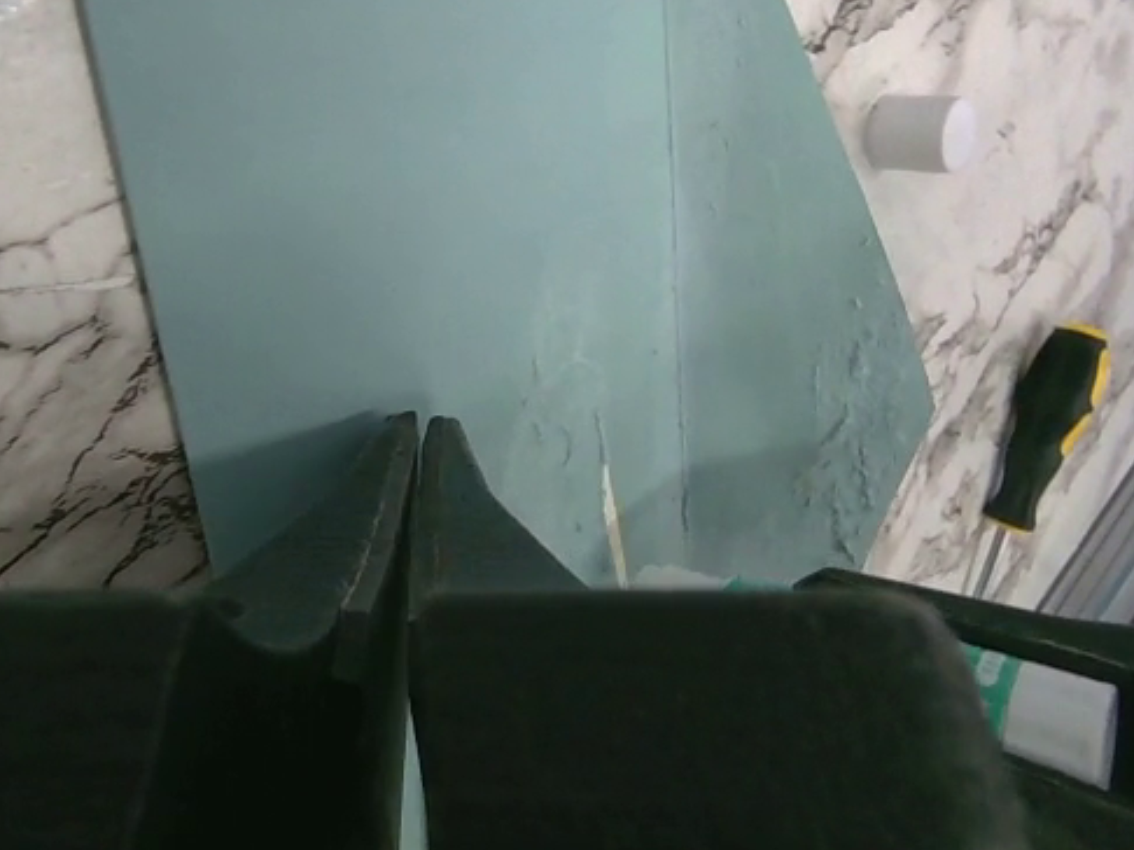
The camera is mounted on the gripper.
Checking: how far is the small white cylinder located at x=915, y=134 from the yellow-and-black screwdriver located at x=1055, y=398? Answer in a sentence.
It comes to 178 millimeters.
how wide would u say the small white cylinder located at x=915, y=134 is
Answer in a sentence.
It's about 19 millimeters across.
